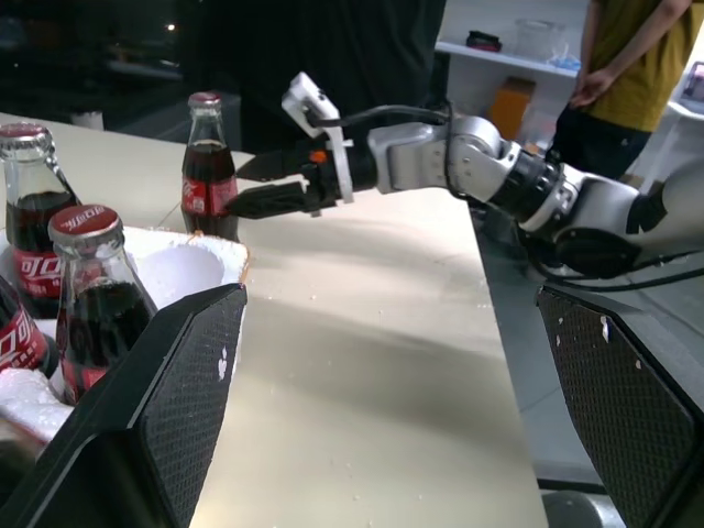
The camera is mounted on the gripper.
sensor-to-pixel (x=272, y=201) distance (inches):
15.5
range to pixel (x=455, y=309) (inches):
17.7
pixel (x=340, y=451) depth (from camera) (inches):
12.0
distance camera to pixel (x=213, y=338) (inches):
3.2
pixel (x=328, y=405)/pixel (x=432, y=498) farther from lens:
pixel (x=328, y=405)
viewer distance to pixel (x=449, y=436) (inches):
12.9
